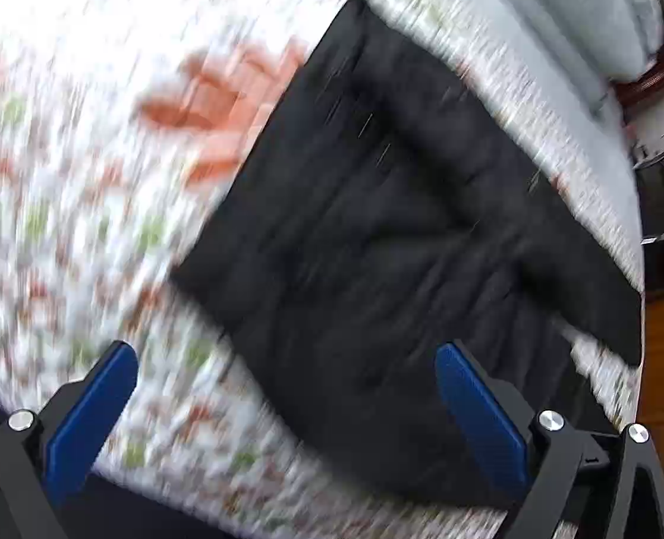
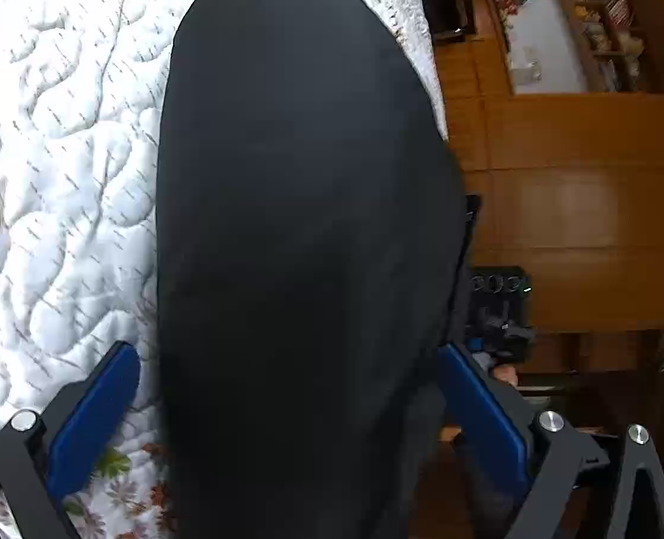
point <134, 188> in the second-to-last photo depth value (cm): 16
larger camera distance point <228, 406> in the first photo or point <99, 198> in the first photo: point <228, 406> in the first photo
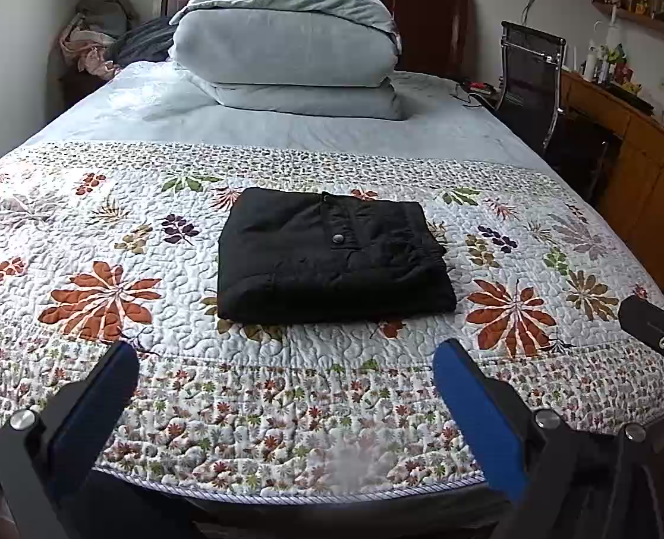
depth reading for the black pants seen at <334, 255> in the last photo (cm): 47
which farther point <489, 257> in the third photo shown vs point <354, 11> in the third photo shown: point <354, 11> in the third photo shown
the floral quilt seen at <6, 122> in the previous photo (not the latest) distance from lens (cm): 8
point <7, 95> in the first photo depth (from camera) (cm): 12
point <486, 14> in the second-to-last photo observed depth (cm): 150
